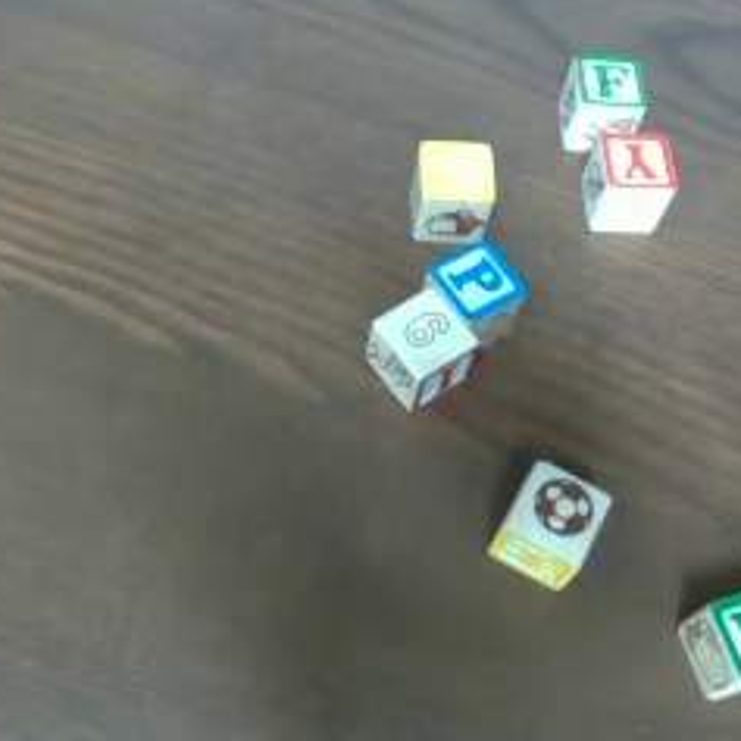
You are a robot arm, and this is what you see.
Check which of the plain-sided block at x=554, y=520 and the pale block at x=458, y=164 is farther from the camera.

Of the plain-sided block at x=554, y=520 and the pale block at x=458, y=164, the more distant from the viewpoint is the pale block.

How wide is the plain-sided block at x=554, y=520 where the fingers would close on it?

From the image, the width of the plain-sided block at x=554, y=520 is estimated at 30 mm.

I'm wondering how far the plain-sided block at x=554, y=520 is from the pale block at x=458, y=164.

The distance from the pale block at x=458, y=164 to the plain-sided block at x=554, y=520 is 158 mm.

